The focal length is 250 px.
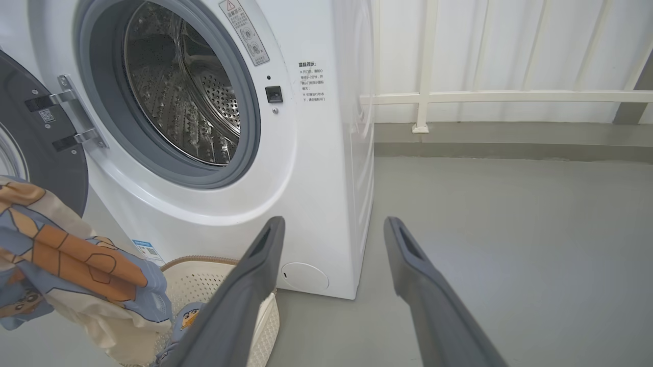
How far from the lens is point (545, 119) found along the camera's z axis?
3.326 ft

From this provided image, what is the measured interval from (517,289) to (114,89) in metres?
0.870

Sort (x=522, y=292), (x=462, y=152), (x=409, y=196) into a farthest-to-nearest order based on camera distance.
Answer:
(x=462, y=152), (x=409, y=196), (x=522, y=292)

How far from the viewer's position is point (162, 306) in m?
0.300

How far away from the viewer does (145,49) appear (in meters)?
0.534

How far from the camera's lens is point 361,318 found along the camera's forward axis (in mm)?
509

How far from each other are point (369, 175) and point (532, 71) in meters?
0.791

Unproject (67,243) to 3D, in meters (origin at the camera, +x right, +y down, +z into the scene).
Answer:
(-0.262, 0.061, 0.241)

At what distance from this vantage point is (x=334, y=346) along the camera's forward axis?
472mm

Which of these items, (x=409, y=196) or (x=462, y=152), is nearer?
(x=409, y=196)

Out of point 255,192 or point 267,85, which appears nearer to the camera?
point 267,85

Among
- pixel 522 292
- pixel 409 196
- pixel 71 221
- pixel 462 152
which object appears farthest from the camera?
pixel 462 152

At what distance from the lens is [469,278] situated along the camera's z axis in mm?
552

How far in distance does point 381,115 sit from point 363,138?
67.4 centimetres

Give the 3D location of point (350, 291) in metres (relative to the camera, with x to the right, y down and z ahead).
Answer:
(0.049, 0.222, 0.510)

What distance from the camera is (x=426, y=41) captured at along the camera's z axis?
34.82 inches

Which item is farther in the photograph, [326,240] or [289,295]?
[289,295]

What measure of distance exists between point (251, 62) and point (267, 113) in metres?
0.067

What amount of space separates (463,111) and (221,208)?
1048 mm

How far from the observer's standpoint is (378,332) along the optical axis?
1.585ft

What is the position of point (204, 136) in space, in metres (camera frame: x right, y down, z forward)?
(-0.312, -0.118, 0.637)

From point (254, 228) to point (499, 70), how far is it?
1.029 meters

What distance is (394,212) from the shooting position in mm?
764
